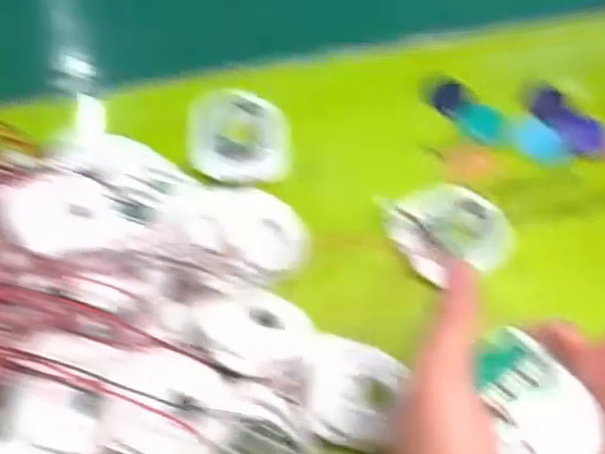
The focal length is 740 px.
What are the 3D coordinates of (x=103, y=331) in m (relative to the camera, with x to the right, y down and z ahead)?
(-0.084, 0.044, 0.308)

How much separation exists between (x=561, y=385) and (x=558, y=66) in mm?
229

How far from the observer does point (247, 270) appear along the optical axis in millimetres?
355

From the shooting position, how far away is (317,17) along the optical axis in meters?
1.202

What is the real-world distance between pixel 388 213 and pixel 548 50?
0.160 metres

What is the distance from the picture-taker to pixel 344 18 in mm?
1194

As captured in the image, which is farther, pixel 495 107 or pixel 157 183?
pixel 495 107

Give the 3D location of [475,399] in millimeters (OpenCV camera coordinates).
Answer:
(68, 68, 294)

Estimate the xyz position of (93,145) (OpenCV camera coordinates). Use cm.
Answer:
(-10.9, -4.3, 38.1)

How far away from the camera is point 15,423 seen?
0.291m

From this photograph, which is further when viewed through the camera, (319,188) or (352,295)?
(319,188)

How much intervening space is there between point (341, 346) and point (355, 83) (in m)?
0.178

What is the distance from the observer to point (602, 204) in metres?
0.431

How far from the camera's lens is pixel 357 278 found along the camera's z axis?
373 millimetres

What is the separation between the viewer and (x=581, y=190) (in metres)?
0.433

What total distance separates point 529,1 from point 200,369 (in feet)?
3.269

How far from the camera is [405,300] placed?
0.369 m

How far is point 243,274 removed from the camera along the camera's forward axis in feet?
1.158

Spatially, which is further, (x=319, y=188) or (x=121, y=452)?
(x=319, y=188)

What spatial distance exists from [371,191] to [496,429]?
0.161 metres

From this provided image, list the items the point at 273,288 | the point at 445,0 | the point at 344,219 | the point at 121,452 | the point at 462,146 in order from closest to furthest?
the point at 121,452
the point at 273,288
the point at 344,219
the point at 462,146
the point at 445,0

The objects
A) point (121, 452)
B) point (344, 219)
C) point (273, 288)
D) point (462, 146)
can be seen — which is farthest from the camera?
point (462, 146)

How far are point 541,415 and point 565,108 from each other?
224 millimetres
